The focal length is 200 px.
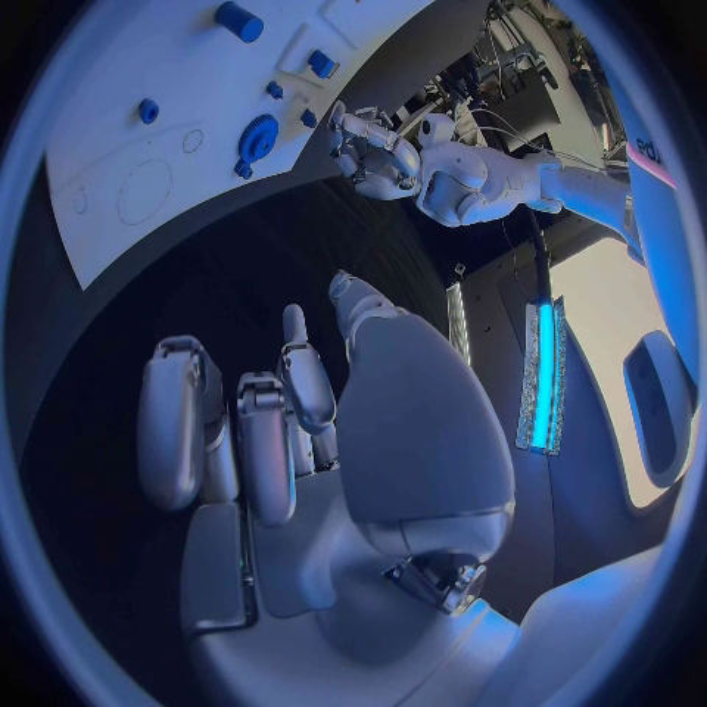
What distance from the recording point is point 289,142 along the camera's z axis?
257 millimetres

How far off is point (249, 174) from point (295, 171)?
0.788 ft

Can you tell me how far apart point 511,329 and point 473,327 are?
0.418 meters

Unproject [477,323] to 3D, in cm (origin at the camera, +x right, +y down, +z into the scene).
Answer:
(136.5, -25.2, 181.3)

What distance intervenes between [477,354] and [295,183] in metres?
1.826

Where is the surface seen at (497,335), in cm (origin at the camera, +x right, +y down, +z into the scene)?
(140.8, -13.7, 156.0)

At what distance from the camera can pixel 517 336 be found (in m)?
1.387

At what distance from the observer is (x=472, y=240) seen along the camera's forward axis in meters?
2.152

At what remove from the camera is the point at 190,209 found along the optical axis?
202mm

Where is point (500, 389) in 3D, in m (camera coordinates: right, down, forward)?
(1.204, 0.231, 1.289)

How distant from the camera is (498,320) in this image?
5.333 feet

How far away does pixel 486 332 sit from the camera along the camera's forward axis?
65.77 inches

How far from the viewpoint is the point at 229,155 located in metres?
0.176

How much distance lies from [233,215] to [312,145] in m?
0.228

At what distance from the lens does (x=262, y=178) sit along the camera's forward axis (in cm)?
31.6

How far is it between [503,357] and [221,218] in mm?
1946

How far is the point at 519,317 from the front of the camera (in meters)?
1.458
